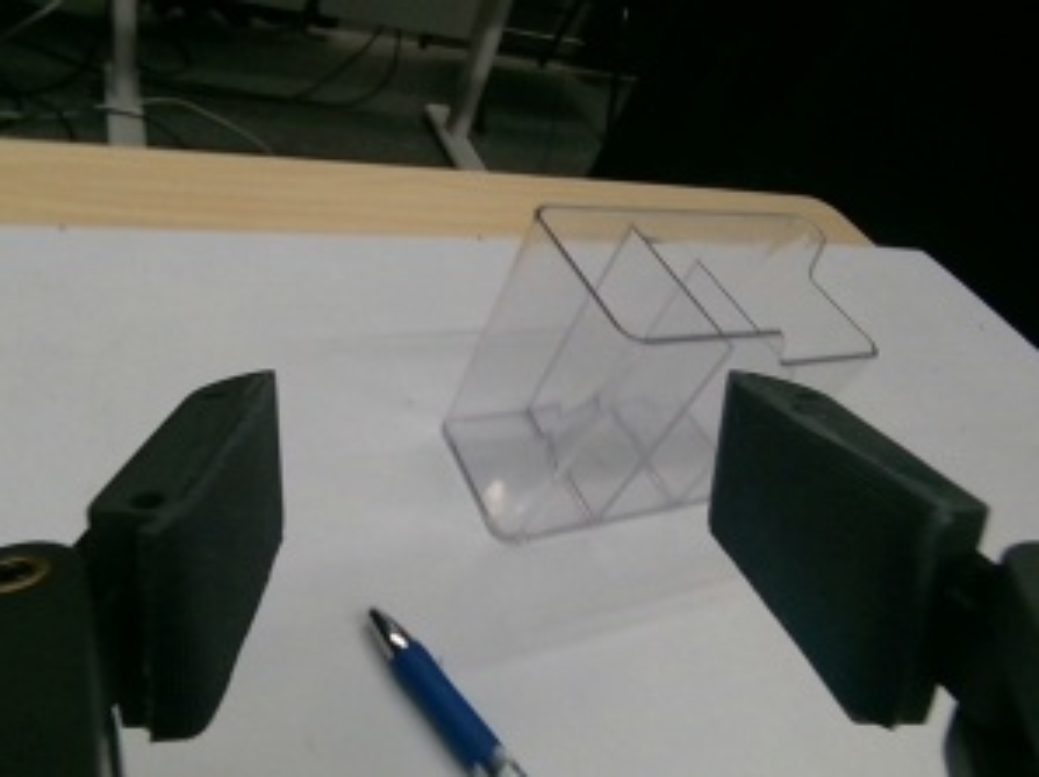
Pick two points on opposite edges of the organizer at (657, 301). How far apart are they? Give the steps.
Physical size ≈ 14.2 cm
Edge pixels: (463, 388), (838, 309)
Size in pixels = √((838 - 463)² + (388 - 309)²) = 383 px
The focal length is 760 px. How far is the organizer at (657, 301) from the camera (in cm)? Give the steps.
Depth = focal length · physical size / size in pixels = 760 · 14.2 / 383 = 28.2 cm
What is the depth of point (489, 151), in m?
1.85
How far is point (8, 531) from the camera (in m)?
0.22
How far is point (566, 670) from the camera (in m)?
0.24
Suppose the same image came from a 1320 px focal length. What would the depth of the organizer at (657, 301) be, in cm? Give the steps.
Depth = focal length · physical size / size in pixels = 1320 · 14.2 / 383 = 48.9 cm
